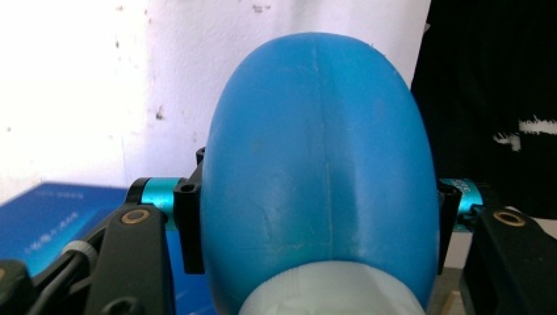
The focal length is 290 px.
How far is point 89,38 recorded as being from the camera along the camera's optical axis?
265mm

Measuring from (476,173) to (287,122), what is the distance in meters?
0.437

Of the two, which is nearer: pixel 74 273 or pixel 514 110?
pixel 74 273

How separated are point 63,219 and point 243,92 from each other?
26.4 centimetres

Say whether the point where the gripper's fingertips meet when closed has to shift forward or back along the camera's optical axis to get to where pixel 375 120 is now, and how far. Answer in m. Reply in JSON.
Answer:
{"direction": "back", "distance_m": 0.043}

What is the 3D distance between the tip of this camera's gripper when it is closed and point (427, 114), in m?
0.332

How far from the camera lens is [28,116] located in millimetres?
287

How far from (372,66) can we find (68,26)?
30.0 cm

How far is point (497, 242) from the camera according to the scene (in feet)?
0.212

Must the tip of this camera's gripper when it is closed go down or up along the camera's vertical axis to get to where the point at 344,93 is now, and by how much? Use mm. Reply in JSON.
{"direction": "up", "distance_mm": 24}

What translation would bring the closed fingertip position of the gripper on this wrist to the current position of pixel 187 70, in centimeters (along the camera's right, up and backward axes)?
(-9.9, 9.3, -16.5)

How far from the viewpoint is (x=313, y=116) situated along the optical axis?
2.74 inches

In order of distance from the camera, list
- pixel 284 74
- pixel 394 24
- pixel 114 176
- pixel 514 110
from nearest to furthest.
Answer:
pixel 284 74
pixel 394 24
pixel 114 176
pixel 514 110

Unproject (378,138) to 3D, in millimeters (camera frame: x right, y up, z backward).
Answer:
(24, 5, -69)

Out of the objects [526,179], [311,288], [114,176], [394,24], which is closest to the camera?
[311,288]

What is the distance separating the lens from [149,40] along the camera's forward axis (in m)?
0.268

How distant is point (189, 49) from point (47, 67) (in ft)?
0.453

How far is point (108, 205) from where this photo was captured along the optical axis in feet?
0.918

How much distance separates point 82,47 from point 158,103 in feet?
0.272

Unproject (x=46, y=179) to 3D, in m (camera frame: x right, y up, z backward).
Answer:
(-0.254, -0.024, -0.309)

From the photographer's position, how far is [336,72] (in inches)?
2.95

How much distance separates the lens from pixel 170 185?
3.47 inches

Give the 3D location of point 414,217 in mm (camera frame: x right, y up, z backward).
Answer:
(32, -14, -67)

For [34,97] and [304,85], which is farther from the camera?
[34,97]

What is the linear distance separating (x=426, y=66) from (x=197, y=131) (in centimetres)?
29.1

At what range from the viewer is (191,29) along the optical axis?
26.6 centimetres
